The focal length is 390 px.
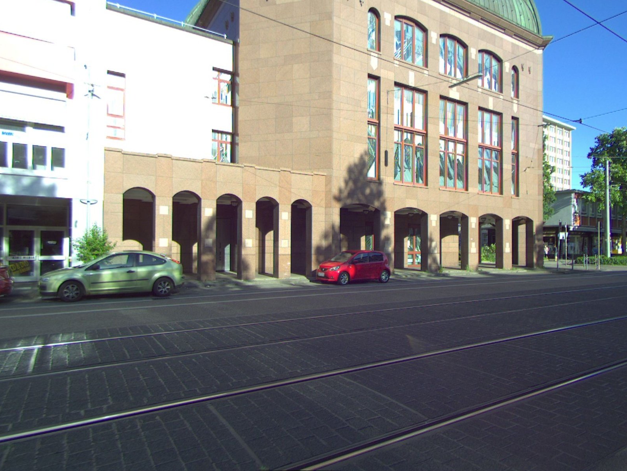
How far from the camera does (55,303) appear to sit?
36.4 ft

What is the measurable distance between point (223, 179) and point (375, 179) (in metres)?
8.66

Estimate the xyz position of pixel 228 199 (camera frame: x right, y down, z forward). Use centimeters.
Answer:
(-399, -162, 1801)

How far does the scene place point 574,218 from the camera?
47571 mm

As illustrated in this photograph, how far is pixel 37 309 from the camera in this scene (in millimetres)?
11048

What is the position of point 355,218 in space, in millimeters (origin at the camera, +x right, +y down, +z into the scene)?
(2592, -1012, 23949)

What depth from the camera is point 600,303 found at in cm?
1061

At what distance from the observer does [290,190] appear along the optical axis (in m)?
18.0

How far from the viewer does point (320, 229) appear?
62.2 feet

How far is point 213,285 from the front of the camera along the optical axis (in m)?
15.8

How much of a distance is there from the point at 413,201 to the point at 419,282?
6088 millimetres

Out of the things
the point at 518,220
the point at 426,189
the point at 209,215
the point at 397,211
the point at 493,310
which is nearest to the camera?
the point at 493,310

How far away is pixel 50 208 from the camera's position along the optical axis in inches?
608

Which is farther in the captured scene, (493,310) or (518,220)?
(518,220)

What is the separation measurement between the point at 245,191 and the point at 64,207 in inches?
294

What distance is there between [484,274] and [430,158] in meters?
7.25

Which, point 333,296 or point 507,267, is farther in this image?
point 507,267

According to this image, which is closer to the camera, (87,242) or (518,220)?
(87,242)

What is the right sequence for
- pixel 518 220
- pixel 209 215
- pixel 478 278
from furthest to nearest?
pixel 518 220 > pixel 478 278 > pixel 209 215

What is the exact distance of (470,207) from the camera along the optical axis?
2525 centimetres

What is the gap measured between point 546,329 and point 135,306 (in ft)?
34.8

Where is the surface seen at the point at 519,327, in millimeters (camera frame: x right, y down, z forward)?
(3814, 1647, 7270)

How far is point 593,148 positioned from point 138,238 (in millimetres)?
51020
